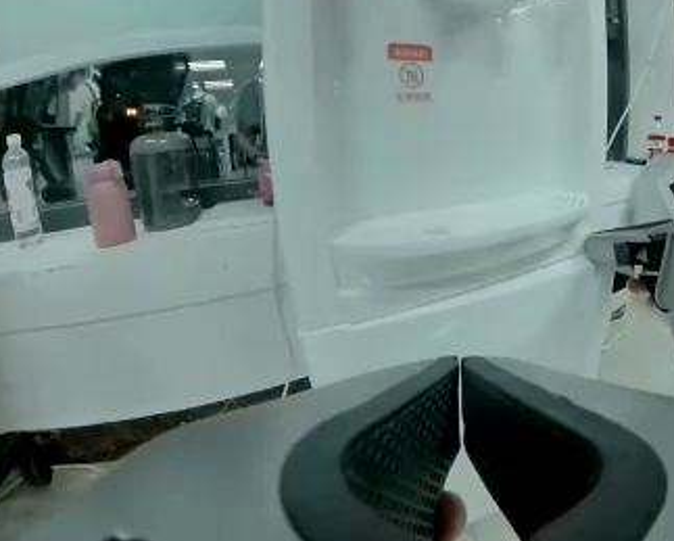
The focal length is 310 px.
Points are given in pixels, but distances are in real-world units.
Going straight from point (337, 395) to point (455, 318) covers 15.7 cm.
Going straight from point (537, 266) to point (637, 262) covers 8.3 cm.
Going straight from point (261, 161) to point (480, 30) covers 49.9 cm.
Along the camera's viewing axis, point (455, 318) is 22.5 cm out.
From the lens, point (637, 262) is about 15.8 cm away.
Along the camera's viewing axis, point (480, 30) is 17.9 cm out.
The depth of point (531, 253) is 20.8 cm.
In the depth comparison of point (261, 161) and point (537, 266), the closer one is point (537, 266).
